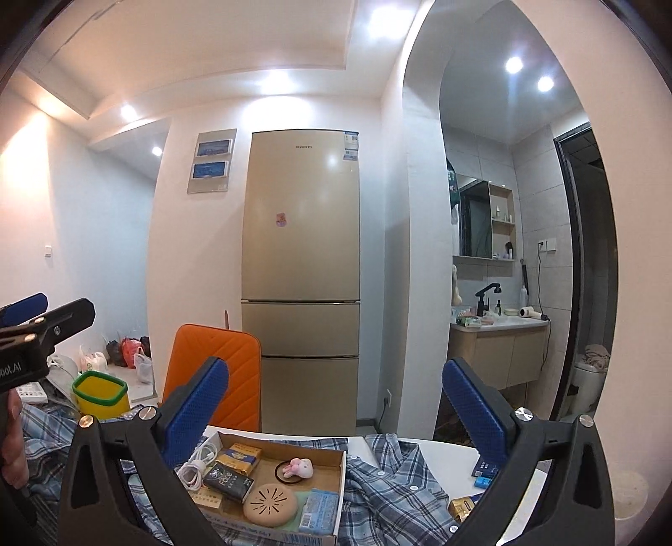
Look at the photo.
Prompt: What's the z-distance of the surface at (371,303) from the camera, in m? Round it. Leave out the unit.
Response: 1.62

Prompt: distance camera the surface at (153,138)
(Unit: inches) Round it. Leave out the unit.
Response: 69

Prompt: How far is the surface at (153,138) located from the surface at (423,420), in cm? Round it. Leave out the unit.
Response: 317

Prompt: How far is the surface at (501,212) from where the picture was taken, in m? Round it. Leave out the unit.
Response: 1.63

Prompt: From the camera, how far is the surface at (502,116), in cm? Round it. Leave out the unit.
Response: 133

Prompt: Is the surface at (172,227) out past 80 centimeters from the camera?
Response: yes

